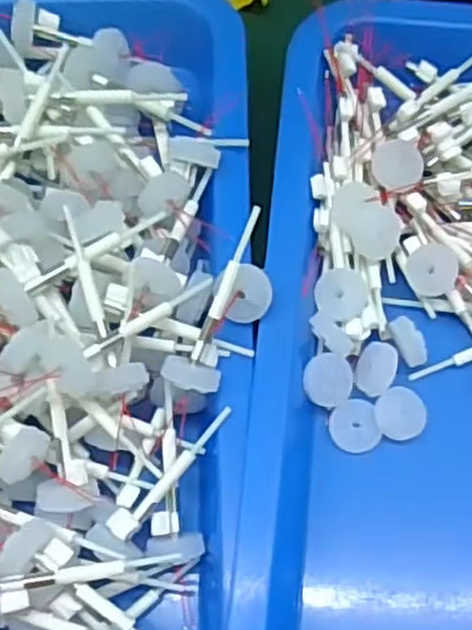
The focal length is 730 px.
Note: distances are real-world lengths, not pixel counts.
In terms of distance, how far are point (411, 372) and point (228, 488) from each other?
9.2cm

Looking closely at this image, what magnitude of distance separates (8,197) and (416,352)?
6.48 inches

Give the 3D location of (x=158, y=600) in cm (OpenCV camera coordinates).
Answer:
(-2.9, 10.6, 26.5)

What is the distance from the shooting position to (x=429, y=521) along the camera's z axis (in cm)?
27.0

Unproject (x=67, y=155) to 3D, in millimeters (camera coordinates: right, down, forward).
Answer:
(-62, -58, 302)

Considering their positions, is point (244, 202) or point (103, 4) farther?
point (103, 4)

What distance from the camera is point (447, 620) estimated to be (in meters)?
0.25

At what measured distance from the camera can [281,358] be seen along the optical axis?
0.28 meters

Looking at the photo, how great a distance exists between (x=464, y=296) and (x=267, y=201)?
0.291ft

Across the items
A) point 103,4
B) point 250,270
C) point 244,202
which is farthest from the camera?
point 103,4

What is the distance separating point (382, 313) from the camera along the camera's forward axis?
298 mm

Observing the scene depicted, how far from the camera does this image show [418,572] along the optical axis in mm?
261

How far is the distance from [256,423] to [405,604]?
8.8 centimetres

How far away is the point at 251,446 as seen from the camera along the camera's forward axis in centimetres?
26.0

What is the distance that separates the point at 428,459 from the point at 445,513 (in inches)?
0.89

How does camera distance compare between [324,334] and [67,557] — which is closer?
[67,557]

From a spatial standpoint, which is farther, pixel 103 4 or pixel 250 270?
pixel 103 4

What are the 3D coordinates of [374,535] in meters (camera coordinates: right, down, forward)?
(0.053, 0.085, 0.270)

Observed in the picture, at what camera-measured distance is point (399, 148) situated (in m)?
0.31

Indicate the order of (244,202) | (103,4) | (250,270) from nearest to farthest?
(250,270), (244,202), (103,4)

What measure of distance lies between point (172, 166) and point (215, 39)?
2.76 inches

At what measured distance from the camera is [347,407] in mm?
287

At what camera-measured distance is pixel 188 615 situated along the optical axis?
0.864 feet
